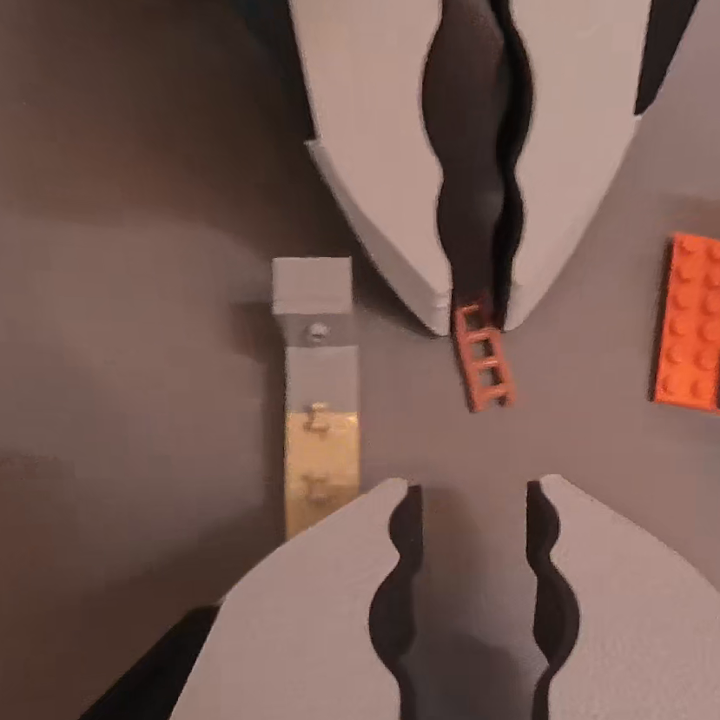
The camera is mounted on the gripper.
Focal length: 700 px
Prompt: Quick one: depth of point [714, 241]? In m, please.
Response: Depth: 0.191 m.

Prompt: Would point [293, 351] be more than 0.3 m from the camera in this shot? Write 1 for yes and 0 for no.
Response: 0

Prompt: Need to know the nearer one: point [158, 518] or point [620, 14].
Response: Point [620, 14] is the nearer one.

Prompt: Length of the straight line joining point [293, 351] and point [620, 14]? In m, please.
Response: That's roughly 0.093 m.

